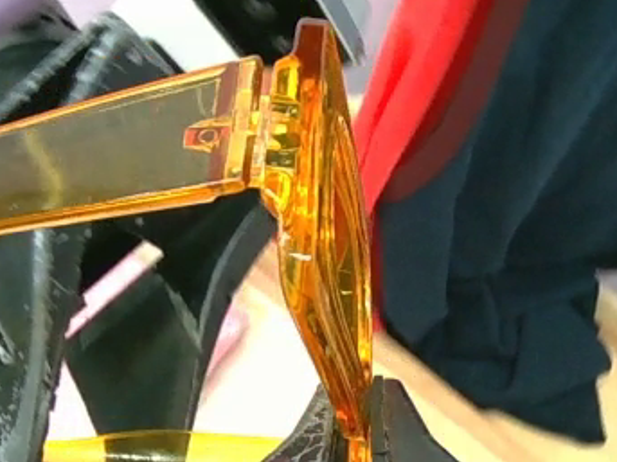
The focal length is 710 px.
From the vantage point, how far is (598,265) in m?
0.644

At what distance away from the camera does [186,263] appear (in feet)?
0.835

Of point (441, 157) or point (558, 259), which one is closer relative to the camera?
point (441, 157)

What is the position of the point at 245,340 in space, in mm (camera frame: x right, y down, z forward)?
(-53, 94, 603)

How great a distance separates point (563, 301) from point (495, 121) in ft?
0.883

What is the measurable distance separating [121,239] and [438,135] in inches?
8.58

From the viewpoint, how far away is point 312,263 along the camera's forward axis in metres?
0.088

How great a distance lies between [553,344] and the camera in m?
0.585

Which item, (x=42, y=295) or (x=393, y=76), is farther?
(x=393, y=76)

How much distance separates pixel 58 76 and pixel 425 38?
0.231 meters

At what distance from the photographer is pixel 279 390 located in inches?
22.56

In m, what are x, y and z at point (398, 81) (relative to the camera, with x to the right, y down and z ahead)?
(0.051, -0.082, 0.398)

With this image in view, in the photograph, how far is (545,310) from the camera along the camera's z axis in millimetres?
602

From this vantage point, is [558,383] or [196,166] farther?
[558,383]

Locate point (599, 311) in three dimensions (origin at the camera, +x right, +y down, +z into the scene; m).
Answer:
(0.280, 0.077, 0.649)

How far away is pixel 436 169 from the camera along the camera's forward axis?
1.388ft

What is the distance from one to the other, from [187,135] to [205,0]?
0.429ft

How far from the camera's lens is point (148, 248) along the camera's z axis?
25.6 cm

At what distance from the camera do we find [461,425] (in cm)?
52.5

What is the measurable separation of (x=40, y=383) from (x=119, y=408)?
0.071 meters

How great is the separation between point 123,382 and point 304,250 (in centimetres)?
17.6

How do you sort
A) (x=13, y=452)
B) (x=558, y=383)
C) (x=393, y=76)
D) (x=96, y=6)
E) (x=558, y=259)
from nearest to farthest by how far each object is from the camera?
(x=13, y=452)
(x=393, y=76)
(x=558, y=383)
(x=558, y=259)
(x=96, y=6)

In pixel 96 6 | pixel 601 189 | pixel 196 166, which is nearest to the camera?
pixel 196 166
